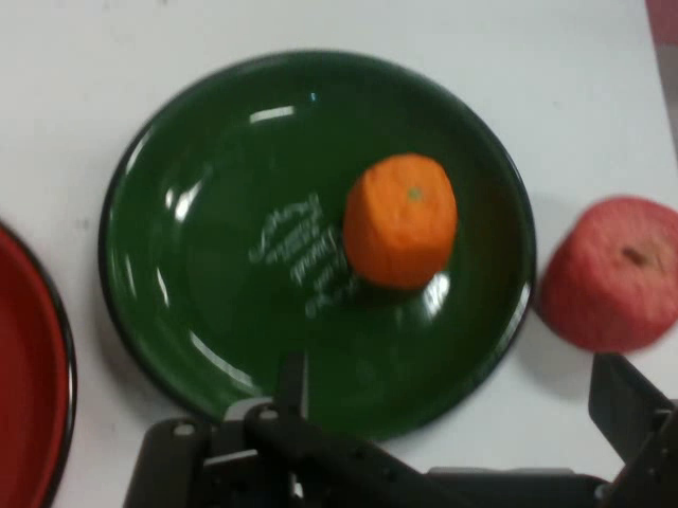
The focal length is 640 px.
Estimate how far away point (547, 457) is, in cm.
31.7
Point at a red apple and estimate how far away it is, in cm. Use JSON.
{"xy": [614, 273], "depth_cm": 29.9}
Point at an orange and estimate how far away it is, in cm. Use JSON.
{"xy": [400, 220], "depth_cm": 31.3}
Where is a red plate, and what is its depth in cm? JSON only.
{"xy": [27, 370], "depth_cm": 30.9}
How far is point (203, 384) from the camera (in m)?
0.307
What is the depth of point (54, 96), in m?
0.386
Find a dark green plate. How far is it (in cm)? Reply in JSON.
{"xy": [191, 212], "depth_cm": 35.0}
